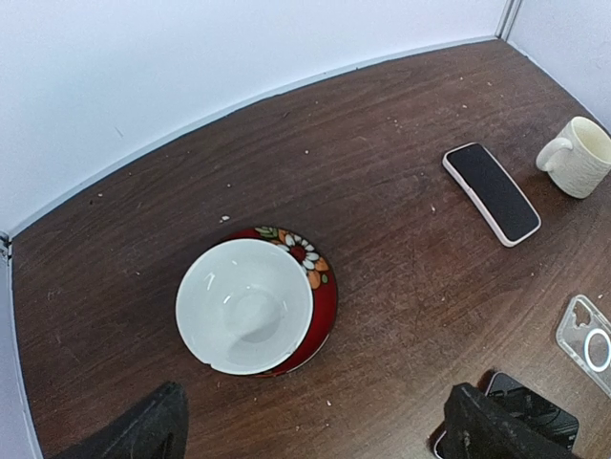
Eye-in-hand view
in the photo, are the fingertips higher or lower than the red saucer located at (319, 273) lower
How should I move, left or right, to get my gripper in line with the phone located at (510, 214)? right
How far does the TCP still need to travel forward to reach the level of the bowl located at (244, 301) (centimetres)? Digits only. 18.6
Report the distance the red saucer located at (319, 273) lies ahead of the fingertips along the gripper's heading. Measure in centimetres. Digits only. 22.1
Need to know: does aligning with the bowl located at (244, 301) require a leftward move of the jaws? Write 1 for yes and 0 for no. 1
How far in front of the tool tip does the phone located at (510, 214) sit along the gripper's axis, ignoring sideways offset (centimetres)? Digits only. 27.5
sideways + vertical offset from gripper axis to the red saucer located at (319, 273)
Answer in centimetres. 0.2 to the right / 8.0 down
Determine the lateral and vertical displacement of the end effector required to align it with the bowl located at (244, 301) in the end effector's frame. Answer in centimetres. 7.0 to the left / 9.2 down
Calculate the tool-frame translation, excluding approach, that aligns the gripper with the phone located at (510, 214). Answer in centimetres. 24.4 to the right / 3.1 down
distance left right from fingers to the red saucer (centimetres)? 0.2 to the right
